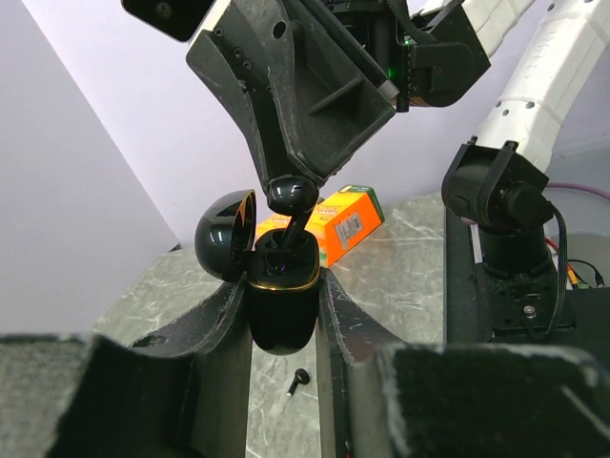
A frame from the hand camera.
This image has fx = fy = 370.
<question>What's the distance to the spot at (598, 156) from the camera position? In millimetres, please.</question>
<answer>Maybe 546mm.</answer>
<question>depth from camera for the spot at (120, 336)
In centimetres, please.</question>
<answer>Looks like 68.4cm.</answer>
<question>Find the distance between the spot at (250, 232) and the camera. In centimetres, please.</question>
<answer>That's 13.3cm.</answer>
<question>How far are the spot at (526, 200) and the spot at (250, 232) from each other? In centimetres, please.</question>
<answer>Close to 30.3cm.</answer>
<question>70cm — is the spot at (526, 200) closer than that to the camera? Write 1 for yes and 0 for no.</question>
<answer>1</answer>
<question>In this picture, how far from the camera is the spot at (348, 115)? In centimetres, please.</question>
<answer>Approximately 17.1cm.</answer>
